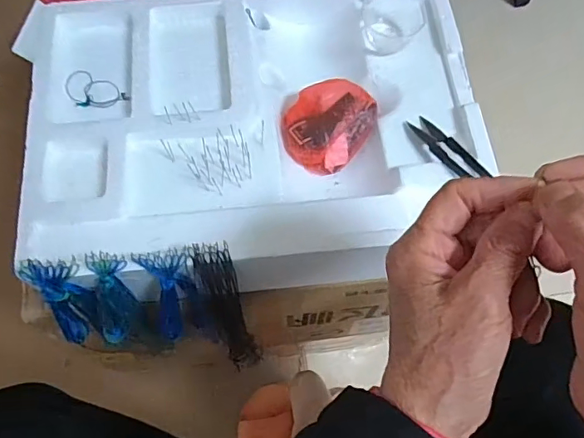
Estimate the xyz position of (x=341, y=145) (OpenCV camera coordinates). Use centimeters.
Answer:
(4.5, -6.5, 46.3)

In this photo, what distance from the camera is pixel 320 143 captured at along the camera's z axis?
0.458 m

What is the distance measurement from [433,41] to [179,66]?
245mm

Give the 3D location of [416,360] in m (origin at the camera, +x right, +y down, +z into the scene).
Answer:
(0.055, 0.063, 0.221)

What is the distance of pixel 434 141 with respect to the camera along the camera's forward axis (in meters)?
0.447

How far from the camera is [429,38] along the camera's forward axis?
0.505 meters

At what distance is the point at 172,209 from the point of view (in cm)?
43.8

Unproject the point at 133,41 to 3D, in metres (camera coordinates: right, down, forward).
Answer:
(-0.149, -0.167, 0.498)

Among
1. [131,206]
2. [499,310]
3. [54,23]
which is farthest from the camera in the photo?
[54,23]

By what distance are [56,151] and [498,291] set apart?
386mm

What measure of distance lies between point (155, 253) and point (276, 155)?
0.459 feet

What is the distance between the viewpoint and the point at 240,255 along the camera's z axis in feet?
1.317

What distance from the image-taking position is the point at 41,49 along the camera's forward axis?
49.7cm

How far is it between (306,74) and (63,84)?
8.97 inches

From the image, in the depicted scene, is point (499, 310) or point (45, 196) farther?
point (45, 196)

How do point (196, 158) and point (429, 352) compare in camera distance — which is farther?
point (196, 158)

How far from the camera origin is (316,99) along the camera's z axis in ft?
1.544

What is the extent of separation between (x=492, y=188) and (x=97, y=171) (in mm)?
342

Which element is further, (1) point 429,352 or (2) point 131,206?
(2) point 131,206

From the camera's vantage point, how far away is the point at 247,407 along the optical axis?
2.405 ft

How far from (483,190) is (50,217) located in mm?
340

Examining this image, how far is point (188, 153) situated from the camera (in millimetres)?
443

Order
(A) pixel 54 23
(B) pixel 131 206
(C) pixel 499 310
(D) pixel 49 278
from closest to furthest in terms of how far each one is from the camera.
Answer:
(C) pixel 499 310 → (D) pixel 49 278 → (B) pixel 131 206 → (A) pixel 54 23
